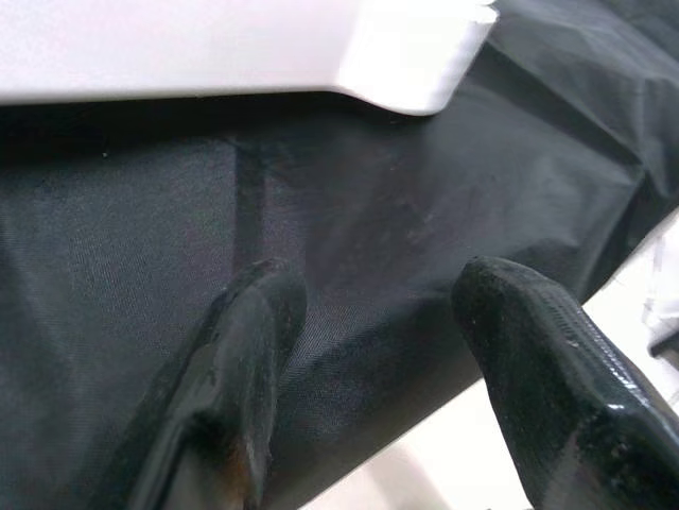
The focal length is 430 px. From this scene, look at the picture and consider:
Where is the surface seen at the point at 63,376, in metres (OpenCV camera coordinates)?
(-0.060, 0.026, 0.092)

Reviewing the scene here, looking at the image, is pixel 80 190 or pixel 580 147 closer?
pixel 80 190

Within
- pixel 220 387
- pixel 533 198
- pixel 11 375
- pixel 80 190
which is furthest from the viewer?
pixel 533 198

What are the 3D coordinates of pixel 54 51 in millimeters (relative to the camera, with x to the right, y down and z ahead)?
(-67, -47, 99)

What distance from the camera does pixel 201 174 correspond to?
0.137 meters

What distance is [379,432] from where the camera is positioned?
0.355 feet

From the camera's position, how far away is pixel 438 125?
19.4 cm

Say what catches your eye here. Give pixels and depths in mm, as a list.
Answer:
- black cloth [361, 224]: 142 mm

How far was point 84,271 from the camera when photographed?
0.108 metres

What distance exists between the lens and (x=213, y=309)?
0.244 ft

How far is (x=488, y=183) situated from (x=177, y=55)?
121mm

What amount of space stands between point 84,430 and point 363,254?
0.272ft

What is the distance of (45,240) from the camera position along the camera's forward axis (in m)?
0.110

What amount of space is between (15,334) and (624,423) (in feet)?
0.379

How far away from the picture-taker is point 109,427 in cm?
8.7

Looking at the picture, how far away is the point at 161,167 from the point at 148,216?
0.020 meters

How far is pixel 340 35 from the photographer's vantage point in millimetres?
143

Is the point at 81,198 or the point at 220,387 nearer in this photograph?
the point at 220,387
